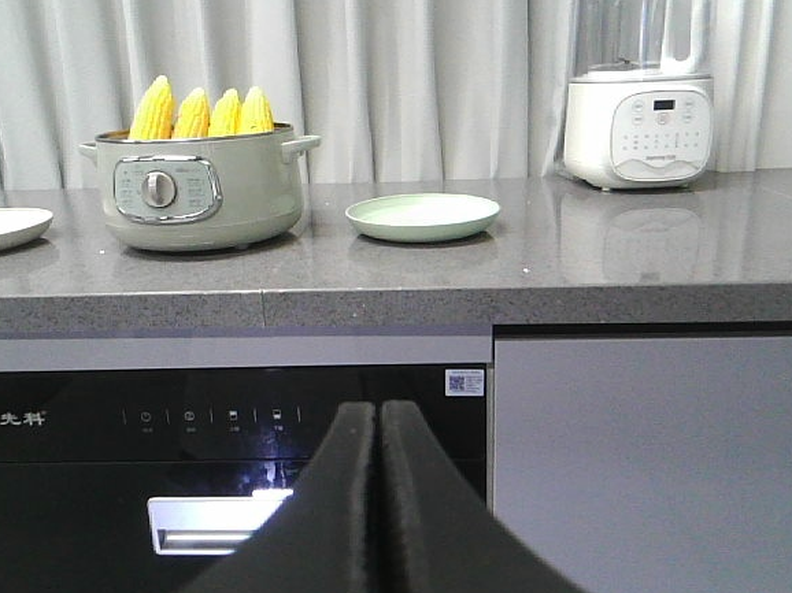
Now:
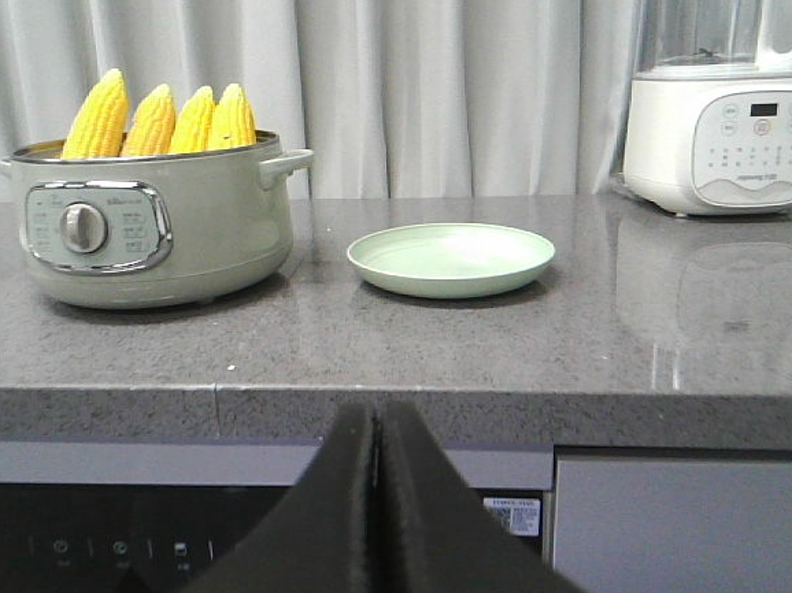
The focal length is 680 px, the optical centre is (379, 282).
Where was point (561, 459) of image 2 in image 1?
[497, 339]
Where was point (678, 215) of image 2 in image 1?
[604, 189]
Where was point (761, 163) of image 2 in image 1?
[663, 146]
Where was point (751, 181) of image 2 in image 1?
[656, 160]
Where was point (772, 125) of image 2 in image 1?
[670, 116]
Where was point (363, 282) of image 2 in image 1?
[359, 234]
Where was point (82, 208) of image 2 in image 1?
[158, 175]
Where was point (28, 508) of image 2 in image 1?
[125, 386]
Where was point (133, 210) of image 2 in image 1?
[194, 176]
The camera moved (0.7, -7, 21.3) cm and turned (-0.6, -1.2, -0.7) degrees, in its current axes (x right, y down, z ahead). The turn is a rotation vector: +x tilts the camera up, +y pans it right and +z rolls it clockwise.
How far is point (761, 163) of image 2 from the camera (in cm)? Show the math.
In image 1: (663, 146)
Lens distortion: small
With the camera's turn undone = (663, 146) rotated by (0.6, 1.2, 0.7) degrees = (682, 141)
Shift in x = 682 − 761 = -79 px
Pixels from centre = 682 − 379 = 303 px
Depth = (focal length × move right − pixels from centre × move ahead) ÷ shift = (680 × 0.7 − 303 × 21.3) ÷ (-79) = (476 − 6453.9) ÷ (-79) = -5977.9 ÷ (-79) = 75.7 cm
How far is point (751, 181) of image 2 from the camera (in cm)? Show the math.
In image 1: (656, 160)
Lens distortion: small
With the camera's turn undone = (656, 160) rotated by (0.6, 1.2, 0.7) degrees = (675, 155)
Shift in x = 675 − 751 = -76 px
Pixels from centre = 675 − 379 = 296 px
Depth = (focal length × move right − pixels from centre × move ahead) ÷ shift = (680 × 0.7 − 296 × 21.3) ÷ (-76) = (476 − 6304.8) ÷ (-76) = -5828.8 ÷ (-76) = 76.7 cm
